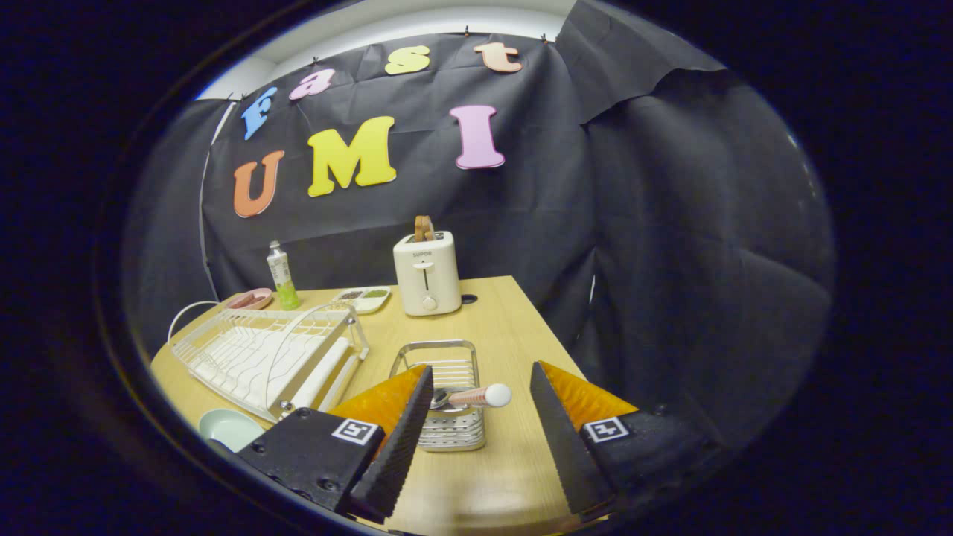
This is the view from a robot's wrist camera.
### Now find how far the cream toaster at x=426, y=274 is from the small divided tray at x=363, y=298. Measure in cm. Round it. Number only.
25

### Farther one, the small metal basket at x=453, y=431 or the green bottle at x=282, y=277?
green bottle

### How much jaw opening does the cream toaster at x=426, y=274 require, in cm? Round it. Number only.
12

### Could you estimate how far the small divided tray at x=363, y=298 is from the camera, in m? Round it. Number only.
0.57

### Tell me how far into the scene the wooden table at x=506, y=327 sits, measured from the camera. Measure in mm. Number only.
418

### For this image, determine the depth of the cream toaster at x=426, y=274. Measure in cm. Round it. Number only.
45

